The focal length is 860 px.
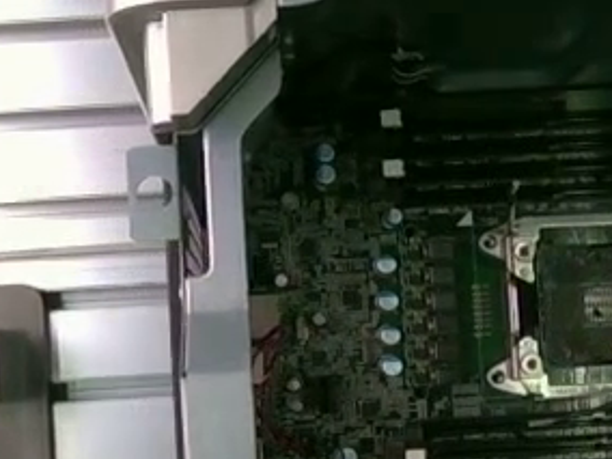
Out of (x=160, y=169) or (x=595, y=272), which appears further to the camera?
(x=595, y=272)

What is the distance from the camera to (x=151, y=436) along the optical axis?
358mm

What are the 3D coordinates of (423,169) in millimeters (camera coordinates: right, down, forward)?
(48, -24, 360)

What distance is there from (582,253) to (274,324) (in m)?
0.13

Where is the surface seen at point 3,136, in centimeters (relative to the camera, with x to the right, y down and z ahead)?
(-13.2, -4.0, 37.4)

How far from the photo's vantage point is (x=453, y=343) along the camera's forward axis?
347mm

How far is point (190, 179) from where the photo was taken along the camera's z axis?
0.22 meters

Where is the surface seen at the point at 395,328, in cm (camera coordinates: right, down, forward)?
(3.6, 4.0, 34.6)

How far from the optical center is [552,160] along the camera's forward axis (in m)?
0.37

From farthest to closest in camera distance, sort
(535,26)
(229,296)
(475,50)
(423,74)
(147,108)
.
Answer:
(423,74)
(475,50)
(535,26)
(147,108)
(229,296)

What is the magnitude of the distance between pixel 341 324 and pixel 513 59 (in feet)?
0.40

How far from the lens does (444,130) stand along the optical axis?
1.192 feet

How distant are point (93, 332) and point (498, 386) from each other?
6.79 inches

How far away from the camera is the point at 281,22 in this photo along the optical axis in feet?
0.73

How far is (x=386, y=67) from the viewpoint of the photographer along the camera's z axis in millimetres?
335

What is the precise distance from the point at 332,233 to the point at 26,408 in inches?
5.87

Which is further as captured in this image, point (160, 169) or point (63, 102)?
point (63, 102)

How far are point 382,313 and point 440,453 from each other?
6.1 centimetres

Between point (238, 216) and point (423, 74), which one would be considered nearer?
point (238, 216)

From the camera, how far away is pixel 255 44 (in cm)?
21.6

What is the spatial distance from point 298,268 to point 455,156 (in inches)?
3.14

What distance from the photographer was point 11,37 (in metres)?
0.38

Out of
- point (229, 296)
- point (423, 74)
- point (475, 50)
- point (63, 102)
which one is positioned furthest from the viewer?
point (63, 102)
